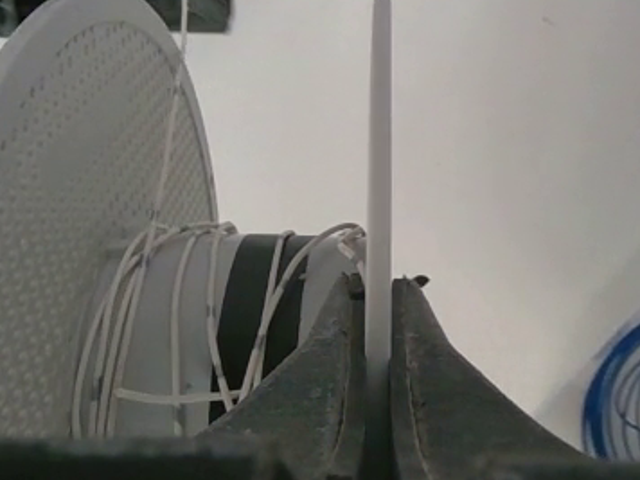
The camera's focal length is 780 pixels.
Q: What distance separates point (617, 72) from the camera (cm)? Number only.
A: 44.6
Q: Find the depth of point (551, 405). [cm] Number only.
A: 41.8
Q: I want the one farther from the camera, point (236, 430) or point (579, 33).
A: point (579, 33)
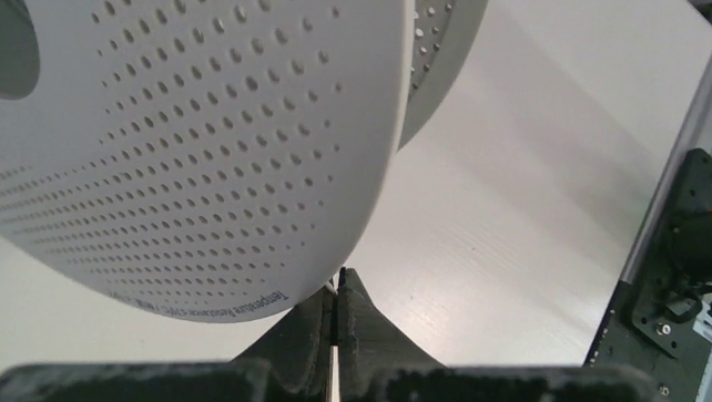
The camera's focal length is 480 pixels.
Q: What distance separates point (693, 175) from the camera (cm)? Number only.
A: 46.4
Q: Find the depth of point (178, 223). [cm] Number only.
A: 10.8
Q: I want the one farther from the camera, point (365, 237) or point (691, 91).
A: point (691, 91)
